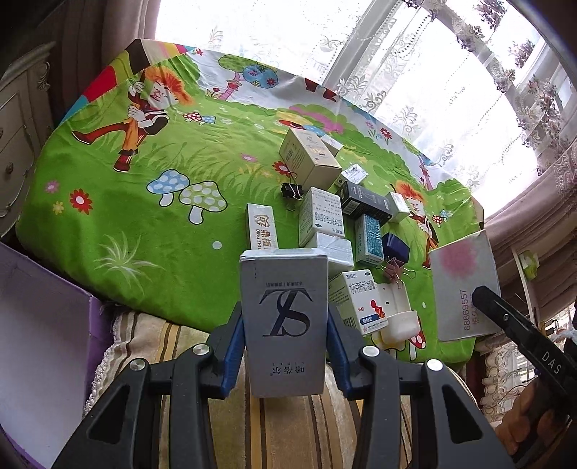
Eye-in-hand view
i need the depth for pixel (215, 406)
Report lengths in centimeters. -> approx. 10.7 cm
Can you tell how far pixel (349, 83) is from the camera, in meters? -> approx. 0.499 m
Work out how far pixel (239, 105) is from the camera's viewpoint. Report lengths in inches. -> approx. 15.9 in
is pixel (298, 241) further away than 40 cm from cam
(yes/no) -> no
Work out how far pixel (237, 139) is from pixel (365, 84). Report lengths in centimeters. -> approx. 46.3 cm
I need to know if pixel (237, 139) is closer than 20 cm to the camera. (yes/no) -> no
